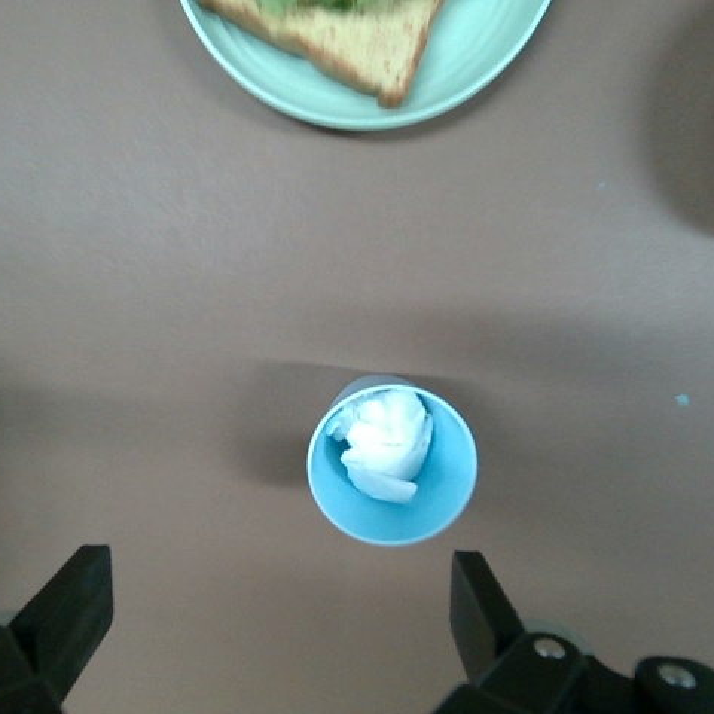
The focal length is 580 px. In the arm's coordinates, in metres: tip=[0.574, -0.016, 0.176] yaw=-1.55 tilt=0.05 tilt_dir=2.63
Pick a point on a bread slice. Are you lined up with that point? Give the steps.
Bread slice: at (371, 48)
Going straight down, the gripper lands at: (309, 428)
Offset right in the image: about 0.037 m
Offset up in the image: about 0.201 m
Image right, in the arm's axes = (cos(yaw), sin(yaw)) = (cos(-1.55), sin(-1.55)) = (0.021, -1.000)
Image up, in the arm's axes = (-sin(yaw), cos(yaw)) = (1.000, 0.021)
Move = offset right * image right + offset up * image up = 0.037 * (0.021, -1.000) + 0.201 * (1.000, 0.021) = (0.202, -0.033) m
New position = tip + move = (0.574, -0.016) + (0.202, -0.033) = (0.776, -0.049) m
Length of the move = sqrt(0.202^2 + (-0.033)^2) = 0.205 m
Lined up (within 0.02 m)? 0.205 >= 0.02, so no
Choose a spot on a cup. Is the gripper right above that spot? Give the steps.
Cup: at (375, 521)
Going straight down, the gripper lands at: (309, 428)
Offset right in the image: about 0.035 m
Offset up in the image: about -0.034 m
Image right, in the arm's axes = (cos(yaw), sin(yaw)) = (cos(-1.55), sin(-1.55)) = (0.021, -1.000)
Image up, in the arm's axes = (-sin(yaw), cos(yaw)) = (1.000, 0.021)
Move = offset right * image right + offset up * image up = 0.035 * (0.021, -1.000) + (-0.034) * (1.000, 0.021) = (-0.033, -0.036) m
New position = tip + move = (0.574, -0.016) + (-0.033, -0.036) = (0.541, -0.052) m
Length of the move = sqrt((-0.033)^2 + (-0.036)^2) = 0.049 m
Lined up (within 0.02 m)? 0.049 >= 0.02, so no
